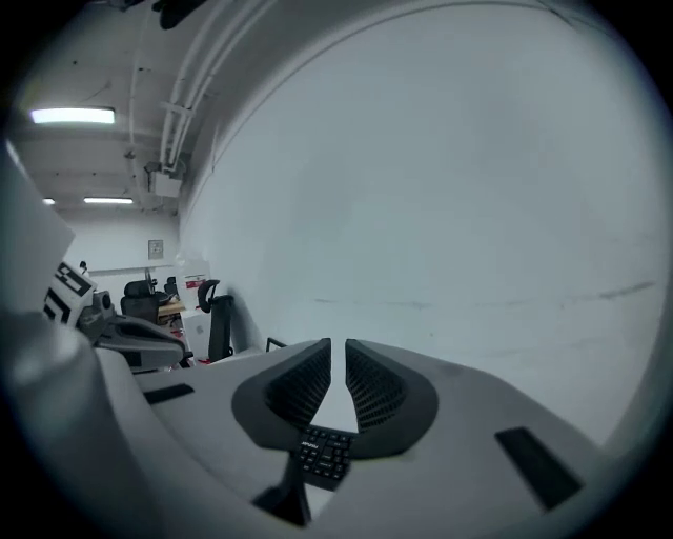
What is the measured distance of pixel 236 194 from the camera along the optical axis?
0.807 metres

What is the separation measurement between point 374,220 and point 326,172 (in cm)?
22.2

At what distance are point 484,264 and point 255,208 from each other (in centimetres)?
83.9

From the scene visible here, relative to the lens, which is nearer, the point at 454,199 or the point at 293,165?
the point at 454,199

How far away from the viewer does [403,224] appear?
32.8 centimetres

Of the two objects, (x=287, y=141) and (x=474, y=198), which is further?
(x=287, y=141)

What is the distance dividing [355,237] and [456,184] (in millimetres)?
257

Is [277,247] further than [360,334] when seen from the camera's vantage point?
Yes

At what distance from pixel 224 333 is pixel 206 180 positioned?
1.645 meters

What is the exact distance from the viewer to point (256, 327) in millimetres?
734

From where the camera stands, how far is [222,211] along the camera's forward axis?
3.119 feet

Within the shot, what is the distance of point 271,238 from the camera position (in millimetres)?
604

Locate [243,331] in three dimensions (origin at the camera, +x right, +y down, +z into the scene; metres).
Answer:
(-0.562, 0.388, 0.831)

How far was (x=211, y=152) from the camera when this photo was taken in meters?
1.263

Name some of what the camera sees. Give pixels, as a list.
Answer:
- keyboard [324,455]

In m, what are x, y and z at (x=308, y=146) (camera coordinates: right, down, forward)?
(-0.099, -0.410, 0.467)

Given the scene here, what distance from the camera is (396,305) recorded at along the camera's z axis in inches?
13.56

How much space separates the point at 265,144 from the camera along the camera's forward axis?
0.619 metres
